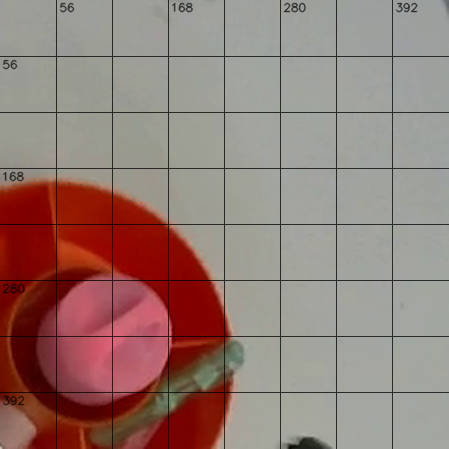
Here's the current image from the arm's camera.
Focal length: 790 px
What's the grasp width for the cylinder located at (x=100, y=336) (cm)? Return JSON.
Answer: {"answer_cm": 5.1}
